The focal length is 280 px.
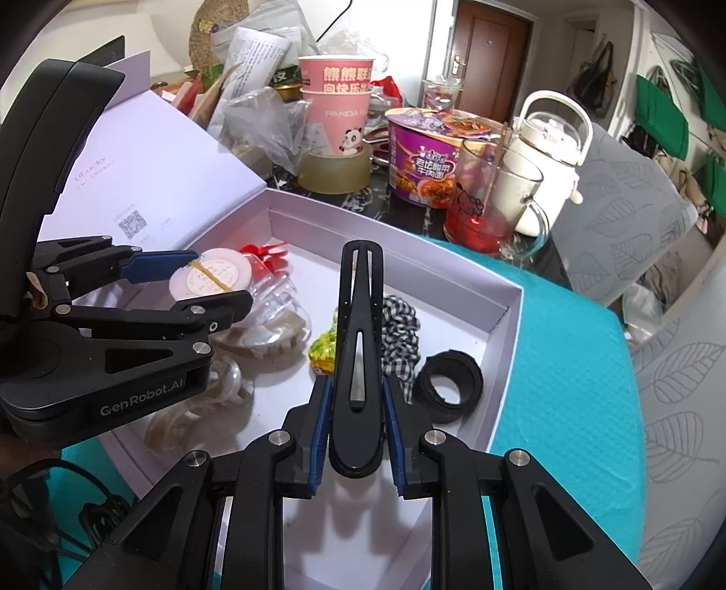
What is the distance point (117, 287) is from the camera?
0.133m

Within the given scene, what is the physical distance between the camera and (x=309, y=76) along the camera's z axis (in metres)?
0.222

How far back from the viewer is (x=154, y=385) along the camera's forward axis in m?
0.070

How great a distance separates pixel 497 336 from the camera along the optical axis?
180 mm

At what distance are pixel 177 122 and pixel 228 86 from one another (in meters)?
0.080

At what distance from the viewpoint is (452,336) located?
20.3 cm

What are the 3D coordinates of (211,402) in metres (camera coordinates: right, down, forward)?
(-0.080, 0.051, 0.134)

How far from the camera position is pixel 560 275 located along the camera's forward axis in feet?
0.919

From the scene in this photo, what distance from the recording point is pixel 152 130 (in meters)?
0.169

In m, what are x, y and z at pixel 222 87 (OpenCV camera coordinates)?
(-0.160, -0.265, 0.225)

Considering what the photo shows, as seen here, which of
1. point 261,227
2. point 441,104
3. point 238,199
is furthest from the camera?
point 441,104

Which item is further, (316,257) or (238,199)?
(316,257)

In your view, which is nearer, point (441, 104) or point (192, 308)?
point (192, 308)

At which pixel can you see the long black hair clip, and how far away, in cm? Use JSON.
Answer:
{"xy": [359, 354], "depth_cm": 12.2}

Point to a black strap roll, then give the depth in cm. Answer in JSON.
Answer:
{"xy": [449, 379], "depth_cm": 18.1}

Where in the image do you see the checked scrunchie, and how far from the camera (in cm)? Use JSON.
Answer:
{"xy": [399, 336], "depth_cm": 17.0}

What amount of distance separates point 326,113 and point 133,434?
349 mm

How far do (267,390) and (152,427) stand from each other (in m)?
0.081

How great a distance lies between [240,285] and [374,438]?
0.368 feet

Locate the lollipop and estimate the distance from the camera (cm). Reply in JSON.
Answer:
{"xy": [325, 349], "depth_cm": 16.7}

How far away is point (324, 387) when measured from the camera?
107mm
